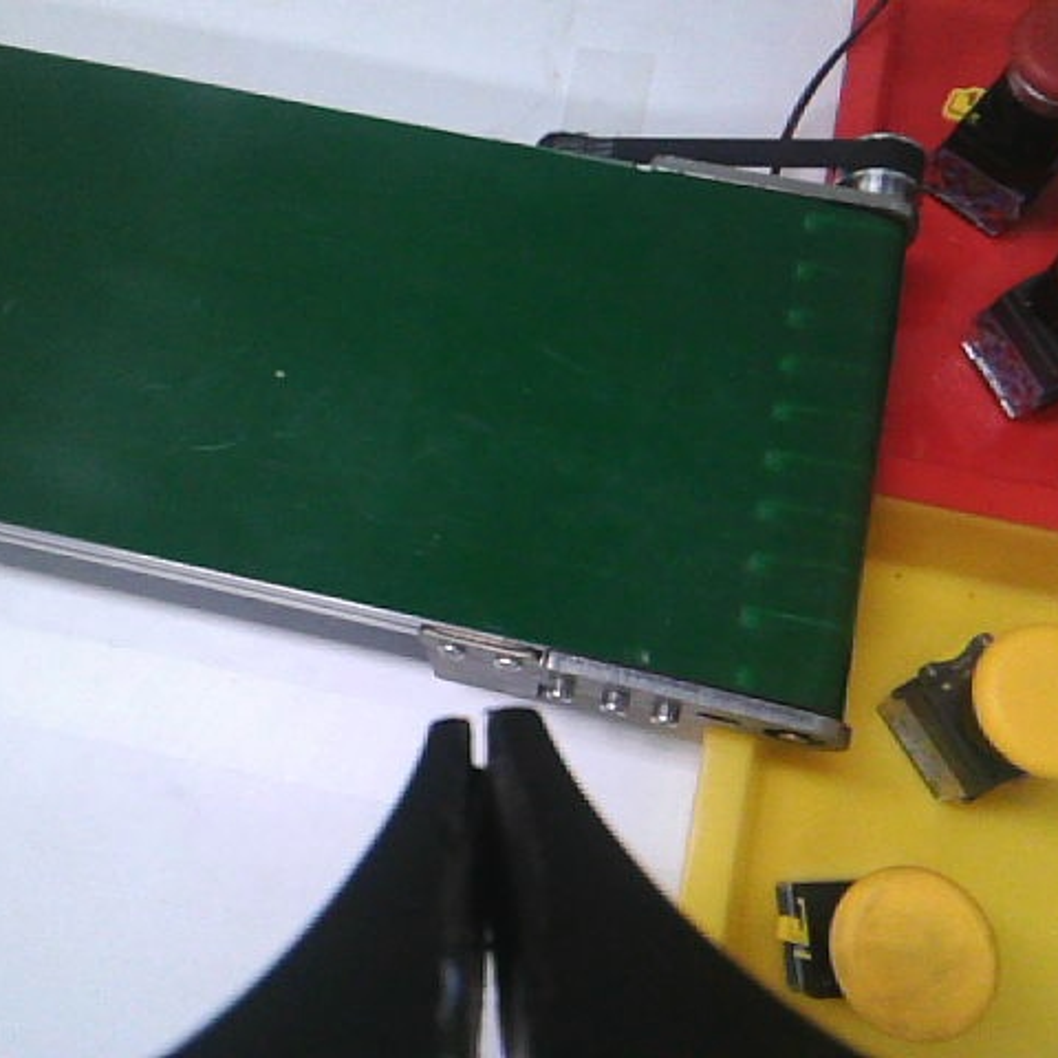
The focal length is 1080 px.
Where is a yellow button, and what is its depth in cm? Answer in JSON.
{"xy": [911, 937], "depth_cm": 25.4}
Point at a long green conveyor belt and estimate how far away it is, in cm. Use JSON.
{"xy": [534, 408], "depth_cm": 30.4}
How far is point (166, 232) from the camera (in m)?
0.325
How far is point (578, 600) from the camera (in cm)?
28.7
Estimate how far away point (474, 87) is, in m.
0.422
